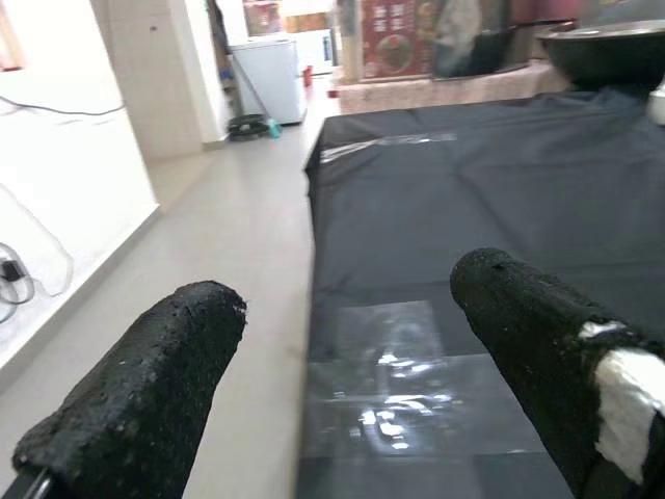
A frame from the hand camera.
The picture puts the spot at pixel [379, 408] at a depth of 198 mm.
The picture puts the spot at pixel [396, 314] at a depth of 254 mm.
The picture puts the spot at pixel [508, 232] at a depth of 327 mm.
